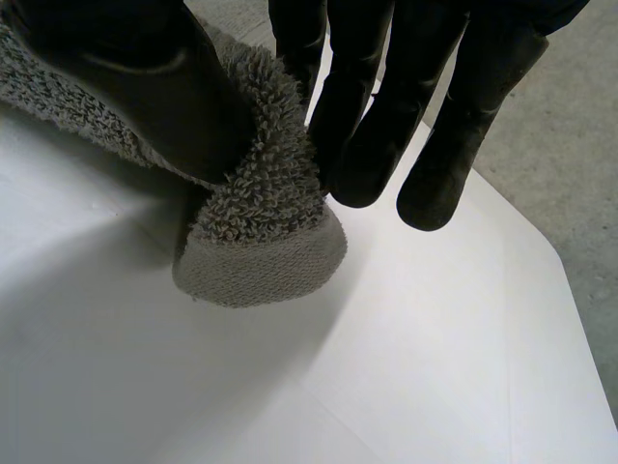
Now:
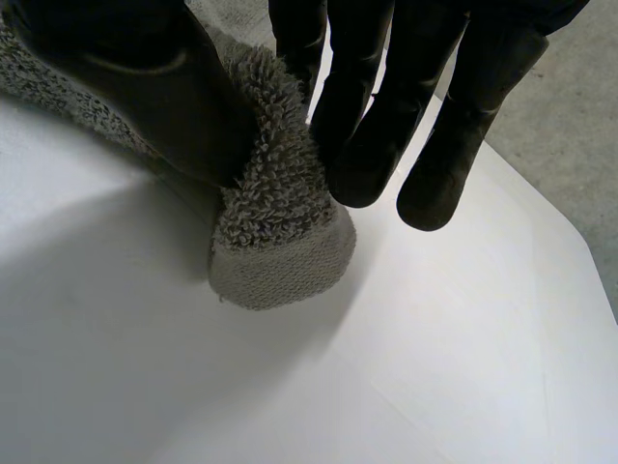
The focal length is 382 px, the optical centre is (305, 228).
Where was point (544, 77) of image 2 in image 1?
[515, 97]
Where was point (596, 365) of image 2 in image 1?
[562, 377]
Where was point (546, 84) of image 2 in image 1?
[517, 103]
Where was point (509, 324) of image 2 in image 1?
[476, 338]
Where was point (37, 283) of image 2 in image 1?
out of view
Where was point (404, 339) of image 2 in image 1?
[368, 356]
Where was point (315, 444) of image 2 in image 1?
out of view
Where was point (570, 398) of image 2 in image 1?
[535, 410]
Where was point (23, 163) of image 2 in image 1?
out of view
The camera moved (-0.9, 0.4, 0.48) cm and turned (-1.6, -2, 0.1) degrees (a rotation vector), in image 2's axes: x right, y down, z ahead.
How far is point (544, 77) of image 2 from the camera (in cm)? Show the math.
In image 1: (515, 97)
Lens distortion: small
Without the rotation = (515, 97) rotated by (1.6, 2, -0.1) degrees = (535, 82)
Disparity in x = 535 − 544 = -9 px, too small to triangulate
Estimated depth ≈ 52.4 cm
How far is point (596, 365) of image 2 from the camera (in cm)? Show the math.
In image 1: (562, 377)
Lens distortion: small
Without the rotation = (562, 377) rotated by (1.6, 2, -0.1) degrees = (579, 368)
Disparity in x = 579 − 596 = -17 px
Pixels from centre = 579 − 305 = 274 px
Depth = (focal length × move right − pixels from centre × move ahead) ÷ disparity = (382 × (-0.9) − 274 × 0.48) ÷ (-17) = (-343.8 − 131.52) ÷ (-17) = -475.32 ÷ (-17) = 28.0 cm
